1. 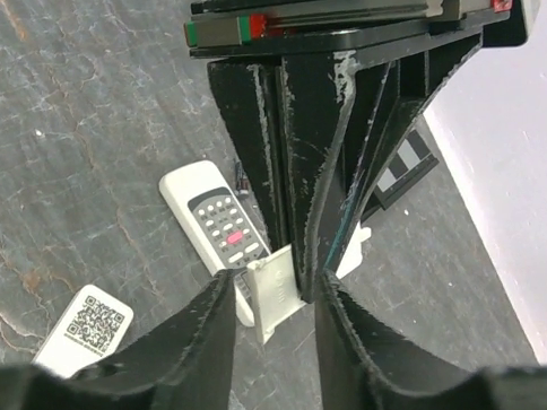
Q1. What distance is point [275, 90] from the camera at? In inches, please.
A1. approx. 5.7 inches

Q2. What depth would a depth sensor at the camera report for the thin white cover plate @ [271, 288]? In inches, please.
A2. approx. 6.0 inches

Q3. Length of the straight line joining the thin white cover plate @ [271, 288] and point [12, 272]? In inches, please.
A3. approx. 8.0 inches

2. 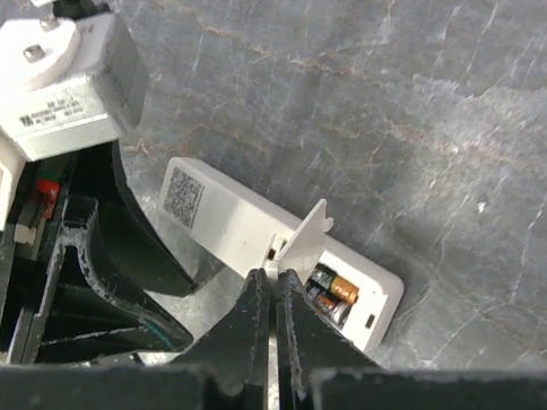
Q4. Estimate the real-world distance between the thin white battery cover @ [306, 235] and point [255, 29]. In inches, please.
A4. approx. 5.7 inches

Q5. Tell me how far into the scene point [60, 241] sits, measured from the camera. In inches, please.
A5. approx. 7.0 inches

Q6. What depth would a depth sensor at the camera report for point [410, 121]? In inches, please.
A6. approx. 8.1 inches

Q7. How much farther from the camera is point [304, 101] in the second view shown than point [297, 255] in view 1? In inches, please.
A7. 3.4 inches

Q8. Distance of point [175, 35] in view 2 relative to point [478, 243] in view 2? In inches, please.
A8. approx. 8.7 inches

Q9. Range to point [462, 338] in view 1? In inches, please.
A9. approx. 21.0 inches

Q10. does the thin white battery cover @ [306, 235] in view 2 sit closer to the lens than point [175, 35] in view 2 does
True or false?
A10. true

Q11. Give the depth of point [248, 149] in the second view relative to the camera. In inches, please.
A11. approx. 10.5 inches

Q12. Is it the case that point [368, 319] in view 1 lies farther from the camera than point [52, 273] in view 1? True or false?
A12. false

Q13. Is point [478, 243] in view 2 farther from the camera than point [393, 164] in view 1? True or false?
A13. false

